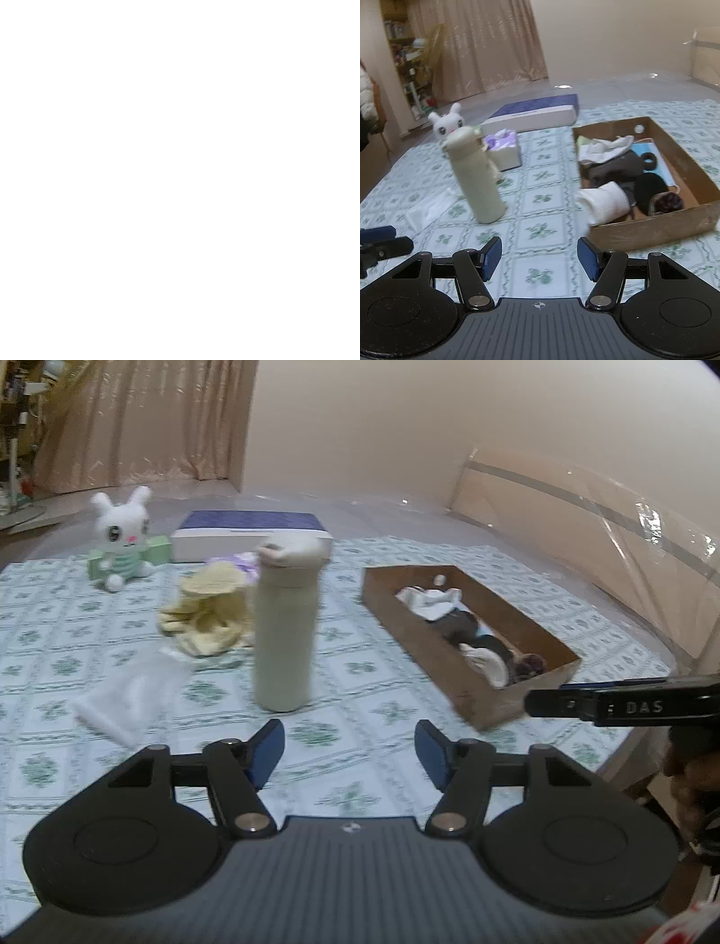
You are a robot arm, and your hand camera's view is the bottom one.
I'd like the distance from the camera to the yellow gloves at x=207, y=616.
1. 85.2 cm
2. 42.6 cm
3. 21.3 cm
2. 42.6 cm
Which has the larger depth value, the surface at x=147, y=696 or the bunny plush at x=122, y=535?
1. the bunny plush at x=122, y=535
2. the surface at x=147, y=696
1. the bunny plush at x=122, y=535
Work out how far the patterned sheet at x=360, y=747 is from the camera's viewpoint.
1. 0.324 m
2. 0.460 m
1. 0.324 m
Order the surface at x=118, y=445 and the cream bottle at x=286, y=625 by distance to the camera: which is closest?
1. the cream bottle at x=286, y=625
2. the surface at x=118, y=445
1. the cream bottle at x=286, y=625
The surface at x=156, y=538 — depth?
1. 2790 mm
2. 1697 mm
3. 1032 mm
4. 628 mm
4. 628 mm
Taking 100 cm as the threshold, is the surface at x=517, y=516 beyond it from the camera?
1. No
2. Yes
2. Yes
